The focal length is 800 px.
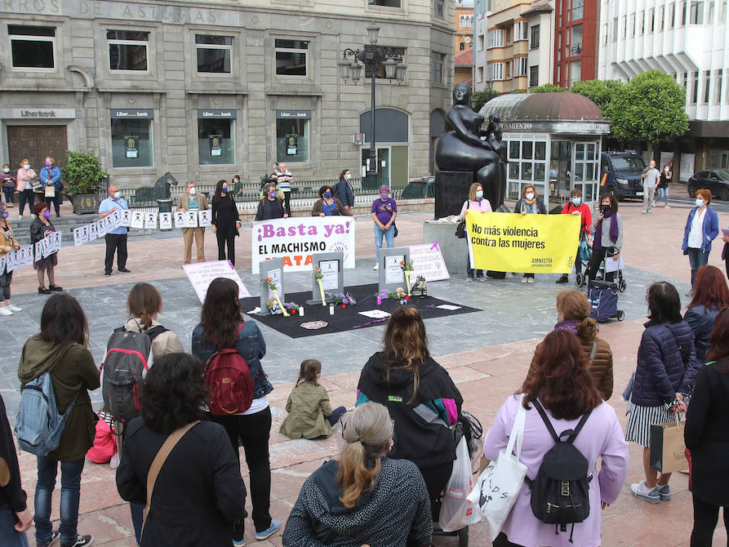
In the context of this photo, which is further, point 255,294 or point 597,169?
point 597,169

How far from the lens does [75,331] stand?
4.92 meters

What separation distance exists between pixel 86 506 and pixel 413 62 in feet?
127

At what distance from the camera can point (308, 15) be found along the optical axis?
39134 mm

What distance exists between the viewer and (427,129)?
43.7 metres

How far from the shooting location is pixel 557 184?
27280mm

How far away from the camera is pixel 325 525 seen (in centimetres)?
315

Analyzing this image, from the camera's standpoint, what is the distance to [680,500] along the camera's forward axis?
19.9 feet

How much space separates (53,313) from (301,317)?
762cm

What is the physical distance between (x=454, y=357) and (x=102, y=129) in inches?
1134

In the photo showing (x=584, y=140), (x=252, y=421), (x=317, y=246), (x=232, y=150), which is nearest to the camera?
(x=252, y=421)

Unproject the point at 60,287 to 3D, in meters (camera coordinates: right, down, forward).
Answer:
(-5.34, 0.26, 14.40)

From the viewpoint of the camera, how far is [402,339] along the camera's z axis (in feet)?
14.6

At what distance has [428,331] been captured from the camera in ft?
37.4

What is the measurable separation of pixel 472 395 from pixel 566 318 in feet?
11.1

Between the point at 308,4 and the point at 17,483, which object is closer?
the point at 17,483

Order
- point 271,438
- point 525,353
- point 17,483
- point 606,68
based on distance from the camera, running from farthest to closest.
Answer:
point 606,68
point 525,353
point 271,438
point 17,483

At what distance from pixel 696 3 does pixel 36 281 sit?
46.4 metres

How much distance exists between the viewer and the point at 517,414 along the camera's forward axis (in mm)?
3986

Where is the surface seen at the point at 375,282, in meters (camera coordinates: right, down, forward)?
(0.22, 0.16, 15.06)

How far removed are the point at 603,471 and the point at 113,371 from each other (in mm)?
3023

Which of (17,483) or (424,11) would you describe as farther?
(424,11)

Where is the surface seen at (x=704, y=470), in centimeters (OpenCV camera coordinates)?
(192, 111, 442)
